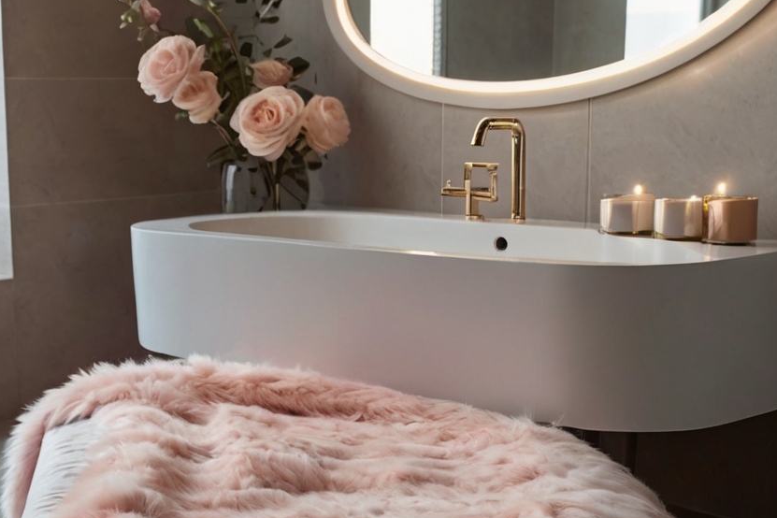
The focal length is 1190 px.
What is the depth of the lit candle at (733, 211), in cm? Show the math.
Edge pixels: (722, 183), (722, 244)
Physical span ≈ 12.1 cm
Apparent span = 244 - 183 = 61 px
Depth = focal length * physical span / apparent span = 1190 * 12.1 / 61 = 236.0 cm
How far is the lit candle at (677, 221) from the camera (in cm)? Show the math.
Edge pixels: (653, 218), (702, 218)
Physical span ≈ 10.3 cm
Apparent span = 702 - 653 = 49 px
Depth = focal length * physical span / apparent span = 1190 * 10.3 / 49 = 250.1 cm
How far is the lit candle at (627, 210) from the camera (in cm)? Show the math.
Edge pixels: (600, 208), (654, 208)
Physical span ≈ 11.9 cm
Apparent span = 654 - 600 = 54 px
Depth = focal length * physical span / apparent span = 1190 * 11.9 / 54 = 262.2 cm
